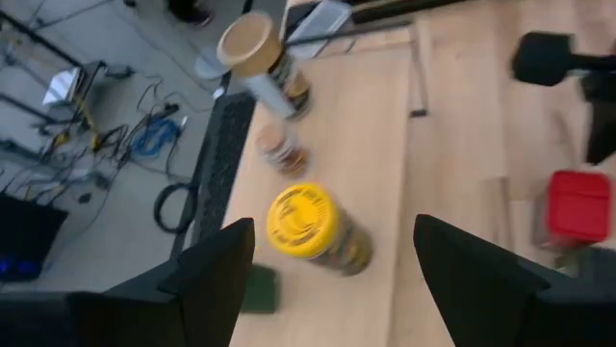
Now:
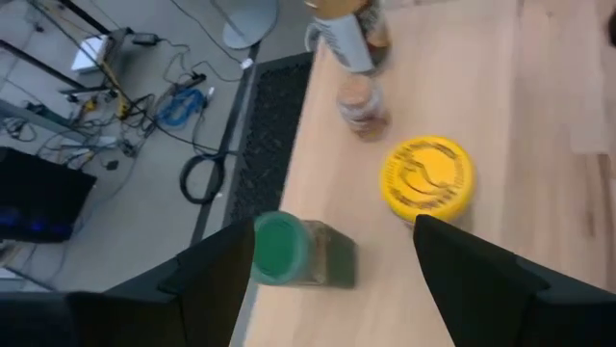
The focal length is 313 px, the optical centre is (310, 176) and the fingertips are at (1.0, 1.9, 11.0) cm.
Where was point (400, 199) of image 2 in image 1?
[280, 239]
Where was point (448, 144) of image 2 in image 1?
[317, 189]
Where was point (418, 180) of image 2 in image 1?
[293, 222]
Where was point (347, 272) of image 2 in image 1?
[269, 299]
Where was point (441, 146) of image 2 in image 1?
[309, 192]
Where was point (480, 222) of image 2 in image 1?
[379, 250]
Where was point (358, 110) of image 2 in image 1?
[273, 155]
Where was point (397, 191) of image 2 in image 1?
[278, 232]
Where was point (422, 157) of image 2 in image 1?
[295, 202]
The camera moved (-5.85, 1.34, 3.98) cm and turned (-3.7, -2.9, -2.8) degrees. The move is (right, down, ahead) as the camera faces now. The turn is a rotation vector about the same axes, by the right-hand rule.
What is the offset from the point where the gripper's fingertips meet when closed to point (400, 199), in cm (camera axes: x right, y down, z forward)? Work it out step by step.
Match in image 1: (280, 239)
Lens distortion: small
Corrected for the turn = (280, 239) rotated by (3.7, 2.9, 2.8) degrees = (294, 217)
Disparity in x = 294 - 400 = -106 px
Pixels from centre = 294 - 310 = -16 px
Depth = (focal length * move right - pixels from centre * move ahead) / disparity = (313 * (-5.85) - (-16) * 3.98) / (-106) = (-1831.05 - (-63.68)) / (-106) = -1767.37 / (-106) = 16.7 cm
Right of the camera = (x - centre x) * depth / focal length = (400 - 310) * 16.7 / 313 = 4.8 cm
Down from the camera = (y - centre y) * depth / focal length = (199 - 176) * 16.7 / 313 = 1.2 cm
Offset = (right, down, depth) - fingertips = (4.8, 1.2, 16.7) - (1.0, 1.9, 11.0) = (3.8, -0.7, 5.7) cm
Would closing now pinch that exact spot? no
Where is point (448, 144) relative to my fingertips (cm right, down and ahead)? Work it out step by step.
Match in image 1: (317, 189)
Lens distortion: small
Corrected for the turn = (317, 189) rotated by (3.7, 2.9, 2.8) degrees = (333, 170)
Disparity in x = 333 - 448 = -115 px
Pixels from centre = 333 - 310 = 23 px
Depth = (focal length * move right - pixels from centre * move ahead) / disparity = (313 * (-5.85) - 23 * 3.98) / (-115) = (-1831.05 - 91.54) / (-115) = -1922.59 / (-115) = 16.7 cm
Right of the camera = (x - centre x) * depth / focal length = (448 - 310) * 16.7 / 313 = 7.4 cm
Down from the camera = (y - centre y) * depth / focal length = (144 - 176) * 16.7 / 313 = -1.7 cm
Offset = (right, down, depth) - fingertips = (7.4, -1.7, 16.7) - (1.0, 1.9, 11.0) = (6.4, -3.6, 5.7) cm
Would closing now pinch that exact spot? no
